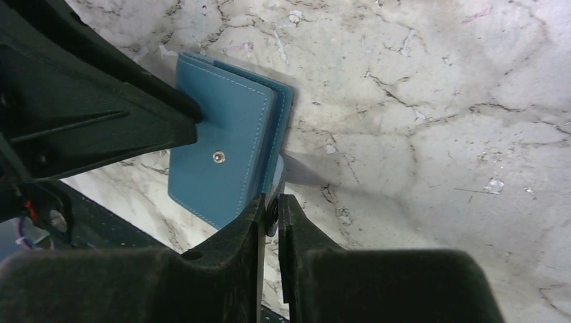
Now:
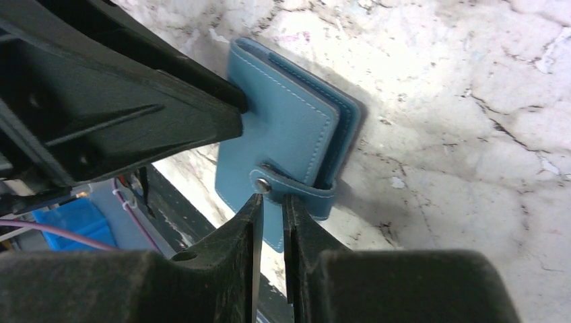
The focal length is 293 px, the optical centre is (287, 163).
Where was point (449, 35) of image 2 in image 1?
[351, 37]
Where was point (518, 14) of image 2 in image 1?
[387, 23]
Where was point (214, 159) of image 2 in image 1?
[162, 168]
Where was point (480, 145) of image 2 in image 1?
[380, 108]
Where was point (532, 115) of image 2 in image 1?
[405, 83]
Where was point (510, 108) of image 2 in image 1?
[393, 80]
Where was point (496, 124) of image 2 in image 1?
[387, 92]
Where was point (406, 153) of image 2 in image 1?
[333, 124]
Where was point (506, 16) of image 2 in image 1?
[381, 24]
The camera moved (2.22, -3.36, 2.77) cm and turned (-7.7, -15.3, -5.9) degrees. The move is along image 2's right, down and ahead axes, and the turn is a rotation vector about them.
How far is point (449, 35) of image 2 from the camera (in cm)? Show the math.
In image 1: (351, 37)
Lens distortion: small
Without the rotation = (351, 37) rotated by (7.7, 15.3, 5.9) degrees = (467, -18)
Parallax in y = -18 − 35 = -53 px
Pixels from centre = -18 − 163 = -181 px
Depth = (focal length × move down − pixels from centre × move ahead) ÷ parallax = (293 × (-3.36) − (-181) × 2.77) ÷ (-53) = (-984.48 − (-501.37)) ÷ (-53) = -483.11 ÷ (-53) = 9.1 cm
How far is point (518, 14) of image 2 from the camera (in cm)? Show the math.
In image 1: (387, 23)
Lens distortion: small
Without the rotation = (387, 23) rotated by (7.7, 15.3, 5.9) degrees = (521, -38)
Parallax in y = -38 − 14 = -52 px
Pixels from centre = -38 − 163 = -201 px
Depth = (focal length × move down − pixels from centre × move ahead) ÷ parallax = (293 × (-3.36) − (-201) × 2.77) ÷ (-52) = (-984.48 − (-556.77)) ÷ (-52) = -427.71 ÷ (-52) = 8.2 cm
